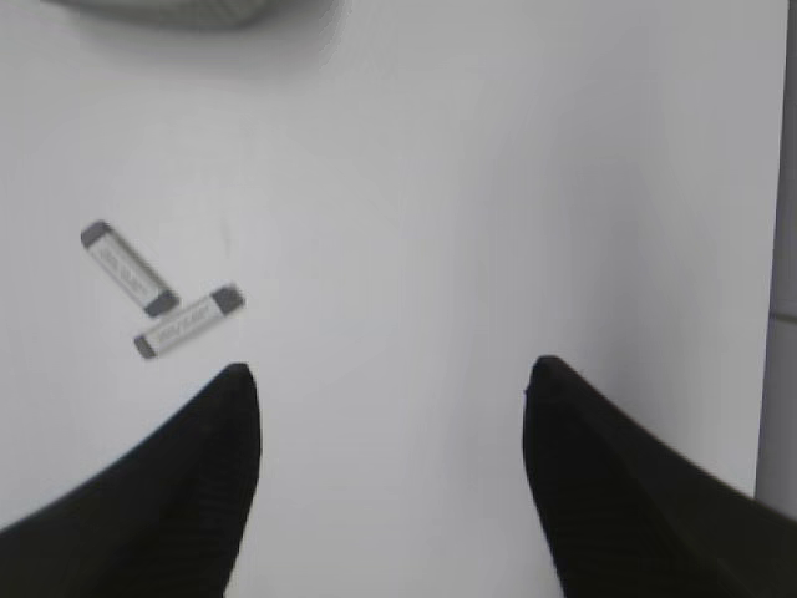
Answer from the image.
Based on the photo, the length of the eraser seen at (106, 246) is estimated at 6.4 centimeters.
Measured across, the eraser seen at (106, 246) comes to 1.8 centimeters.
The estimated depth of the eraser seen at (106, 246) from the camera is 33.8 centimeters.
